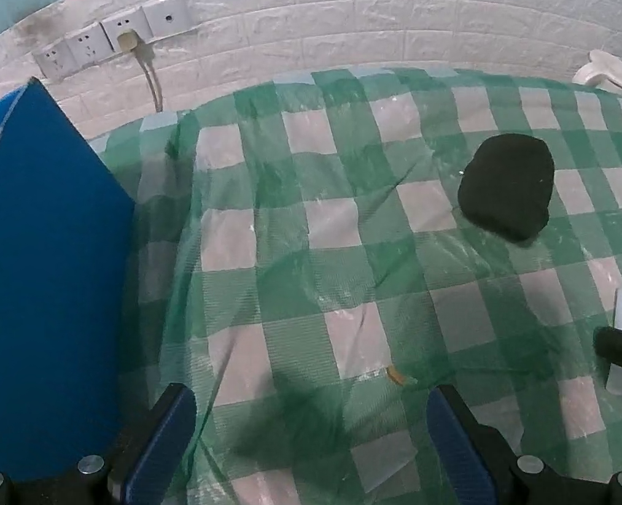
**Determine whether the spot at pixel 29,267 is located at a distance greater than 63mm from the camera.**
yep

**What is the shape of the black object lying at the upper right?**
Roughly rectangular with rounded corners

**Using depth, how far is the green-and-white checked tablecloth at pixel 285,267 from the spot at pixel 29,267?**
~122mm

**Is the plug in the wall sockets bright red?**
No, the plug in the wall sockets is a beige or cream colour.

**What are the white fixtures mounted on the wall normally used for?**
Supplying electricity to plugged-in devices

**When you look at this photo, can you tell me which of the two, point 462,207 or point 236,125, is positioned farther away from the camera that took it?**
point 236,125

